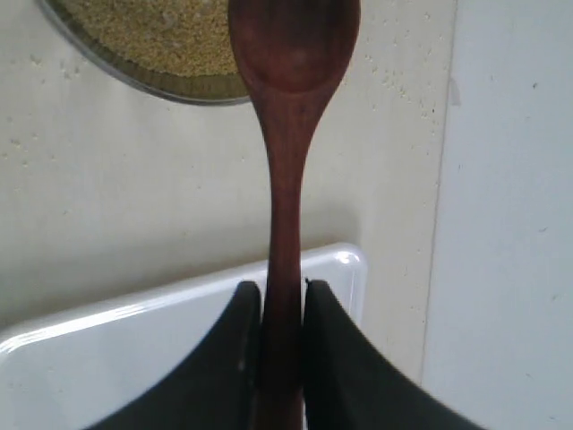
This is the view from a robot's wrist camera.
Give the depth of pixel x=500, y=160 relative to the camera. Tell me briefly.
=> 32.7 cm or so.
Distance of pixel x=124, y=231 relative to pixel x=500, y=160? Tell me briefly.
=> Somewhere around 26.4 cm.
Let me know the depth of pixel x=342, y=219. Answer in a sentence.
=> It's roughly 32.6 cm from the lens.
How far apart are pixel x=66, y=108 and pixel x=489, y=300 in real space, point to point? Tell me briefly.
=> Around 33.7 cm.
Roughly how far is pixel x=155, y=75 from pixel x=342, y=219 in the actual scene? Tell me briefly.
=> Estimated: 18.6 cm.
Find how much deeper pixel x=489, y=300 is than pixel x=269, y=401 in this image. Tell me briefly.
=> Approximately 26.9 cm.
